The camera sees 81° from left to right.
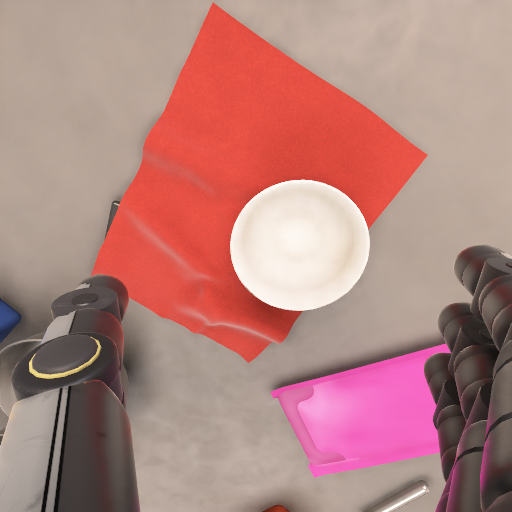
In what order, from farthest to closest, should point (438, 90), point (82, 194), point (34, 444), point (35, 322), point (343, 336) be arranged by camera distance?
point (35, 322) → point (343, 336) → point (82, 194) → point (438, 90) → point (34, 444)

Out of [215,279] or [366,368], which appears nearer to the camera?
[215,279]

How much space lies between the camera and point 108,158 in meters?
0.287

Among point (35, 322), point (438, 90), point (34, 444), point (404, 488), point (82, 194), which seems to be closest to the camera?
point (34, 444)

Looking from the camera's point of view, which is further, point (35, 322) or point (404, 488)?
point (404, 488)

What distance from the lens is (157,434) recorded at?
0.413 m

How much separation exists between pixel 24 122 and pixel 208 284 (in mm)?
231

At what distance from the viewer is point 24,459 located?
0.064 meters

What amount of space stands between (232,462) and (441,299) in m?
0.350

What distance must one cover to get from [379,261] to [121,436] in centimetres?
27.8

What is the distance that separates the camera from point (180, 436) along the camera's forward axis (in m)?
0.411

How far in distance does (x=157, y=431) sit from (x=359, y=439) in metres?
0.266

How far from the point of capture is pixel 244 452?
412 millimetres

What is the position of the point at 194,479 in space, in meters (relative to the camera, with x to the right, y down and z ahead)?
(-0.090, 0.328, 0.440)

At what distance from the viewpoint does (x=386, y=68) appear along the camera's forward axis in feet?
0.800

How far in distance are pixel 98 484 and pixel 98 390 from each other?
2.7cm

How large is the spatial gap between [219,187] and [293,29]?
139 mm

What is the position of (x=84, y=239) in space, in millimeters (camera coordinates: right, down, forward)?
(-182, -18, 318)

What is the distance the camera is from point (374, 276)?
0.308 meters

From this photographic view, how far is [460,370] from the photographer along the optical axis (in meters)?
0.113

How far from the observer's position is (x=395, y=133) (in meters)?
0.258

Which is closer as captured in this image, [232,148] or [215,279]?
[232,148]

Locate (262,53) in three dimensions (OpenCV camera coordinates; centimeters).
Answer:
(0.5, -16.6, 24.6)
